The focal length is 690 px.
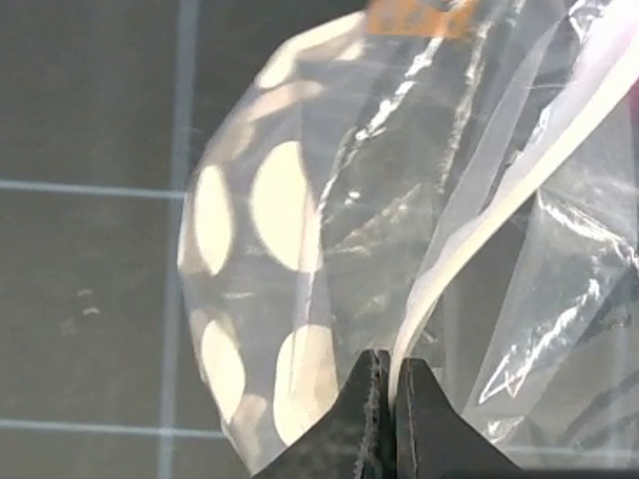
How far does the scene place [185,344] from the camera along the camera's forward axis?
1.045ft

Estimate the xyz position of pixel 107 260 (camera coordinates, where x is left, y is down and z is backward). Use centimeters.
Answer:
(9.4, 1.0, -32.2)

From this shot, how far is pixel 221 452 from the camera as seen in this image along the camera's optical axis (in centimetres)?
31.7

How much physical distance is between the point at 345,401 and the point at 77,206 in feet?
0.789

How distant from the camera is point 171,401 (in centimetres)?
31.9

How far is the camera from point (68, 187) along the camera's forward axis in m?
0.323

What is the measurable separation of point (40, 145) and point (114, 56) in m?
0.051

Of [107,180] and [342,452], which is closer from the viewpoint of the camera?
[342,452]

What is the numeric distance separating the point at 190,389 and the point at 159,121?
122 mm

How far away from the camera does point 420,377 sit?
127mm

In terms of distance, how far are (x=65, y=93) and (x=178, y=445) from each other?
0.543 ft

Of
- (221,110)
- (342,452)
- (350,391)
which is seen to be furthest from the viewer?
(221,110)

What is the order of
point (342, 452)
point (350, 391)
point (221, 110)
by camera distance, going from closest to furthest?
point (342, 452), point (350, 391), point (221, 110)

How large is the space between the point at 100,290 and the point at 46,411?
0.061 m

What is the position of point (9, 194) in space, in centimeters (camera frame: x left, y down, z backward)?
(13.7, -1.9, -32.5)

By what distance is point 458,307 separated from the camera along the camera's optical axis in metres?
0.208

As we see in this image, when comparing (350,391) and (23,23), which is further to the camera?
(23,23)

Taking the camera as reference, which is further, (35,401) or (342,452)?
(35,401)

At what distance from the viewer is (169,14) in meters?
0.321

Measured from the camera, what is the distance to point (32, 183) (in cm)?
32.5

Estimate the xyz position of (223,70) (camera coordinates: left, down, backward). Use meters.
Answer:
(0.042, -0.075, -0.319)

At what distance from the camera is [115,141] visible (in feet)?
1.056

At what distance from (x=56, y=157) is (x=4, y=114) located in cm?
2.9
